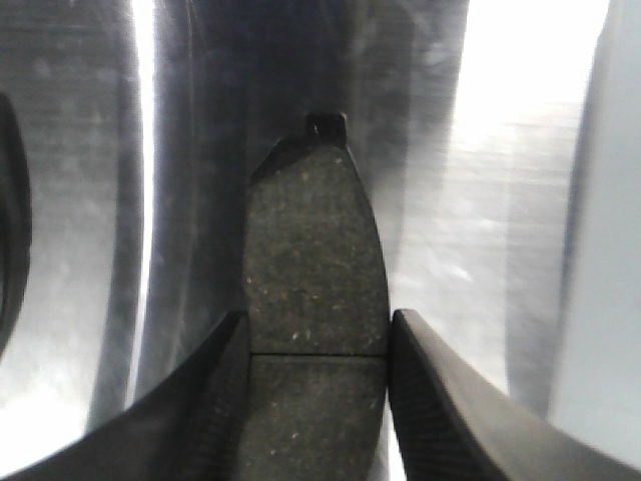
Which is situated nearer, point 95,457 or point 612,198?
point 95,457

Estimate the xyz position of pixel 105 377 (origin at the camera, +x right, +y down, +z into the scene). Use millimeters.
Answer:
(-75, 53, 174)

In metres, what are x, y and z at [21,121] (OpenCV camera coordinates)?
(-0.096, -0.033, 0.160)

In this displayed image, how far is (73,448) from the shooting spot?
0.066m

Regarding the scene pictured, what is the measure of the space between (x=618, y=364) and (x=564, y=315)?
2.6 centimetres

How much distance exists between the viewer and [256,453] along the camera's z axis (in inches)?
4.43

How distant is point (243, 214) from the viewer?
0.164 m

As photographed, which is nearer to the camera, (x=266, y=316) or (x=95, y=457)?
(x=95, y=457)

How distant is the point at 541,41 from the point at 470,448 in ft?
0.438

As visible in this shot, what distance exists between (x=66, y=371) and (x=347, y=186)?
0.125m

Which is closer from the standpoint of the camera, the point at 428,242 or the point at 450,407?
the point at 450,407

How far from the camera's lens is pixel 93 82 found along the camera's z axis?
16.1 cm

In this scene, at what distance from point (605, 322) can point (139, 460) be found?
157mm

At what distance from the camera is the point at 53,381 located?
0.568 ft

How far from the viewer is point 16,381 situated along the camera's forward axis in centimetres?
17.2

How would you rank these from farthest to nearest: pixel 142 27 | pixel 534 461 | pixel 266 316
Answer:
pixel 142 27
pixel 266 316
pixel 534 461

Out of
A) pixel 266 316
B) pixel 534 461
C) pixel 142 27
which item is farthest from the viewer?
pixel 142 27

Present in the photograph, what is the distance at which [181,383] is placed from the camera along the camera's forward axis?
0.281 ft

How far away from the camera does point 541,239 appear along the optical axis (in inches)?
6.39

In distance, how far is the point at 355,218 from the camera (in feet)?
0.381

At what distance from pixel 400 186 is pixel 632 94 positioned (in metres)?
0.077

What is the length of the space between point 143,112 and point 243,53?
3.8cm

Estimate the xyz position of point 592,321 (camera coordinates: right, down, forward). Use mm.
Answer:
(91, 32, 166)
